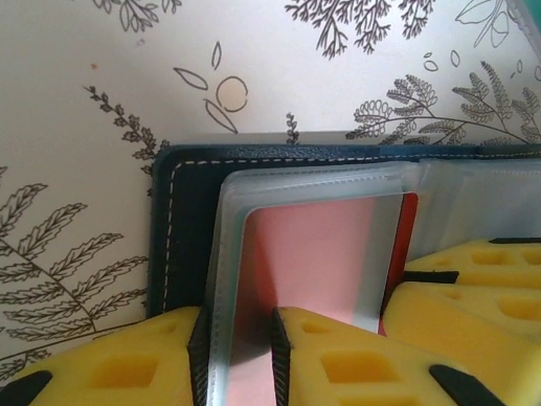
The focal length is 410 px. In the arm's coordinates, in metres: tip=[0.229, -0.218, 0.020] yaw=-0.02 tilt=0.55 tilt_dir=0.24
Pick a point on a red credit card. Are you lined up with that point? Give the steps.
Red credit card: at (334, 249)
Going straight down, the gripper lands at: (240, 324)
Offset right in the picture ≈ 0.024 m
Offset up in the picture ≈ 0.013 m
Picture right, in the arm's axes = (cos(yaw), sin(yaw)) = (cos(-0.02), sin(-0.02)) = (1.000, -0.020)
Picture up, in the arm's axes = (-sin(yaw), cos(yaw)) = (0.020, 1.000)
Move = offset right * picture right + offset up * picture up = 0.024 * (1.000, -0.020) + 0.013 * (0.020, 1.000) = (0.024, 0.013) m
Goal = tip + move = (0.229, -0.218) + (0.024, 0.013) = (0.253, -0.205) m
Distance to move = sqrt(0.024^2 + 0.013^2) = 0.027 m
Lined up (within 0.02 m)? 0.027 >= 0.02, so no
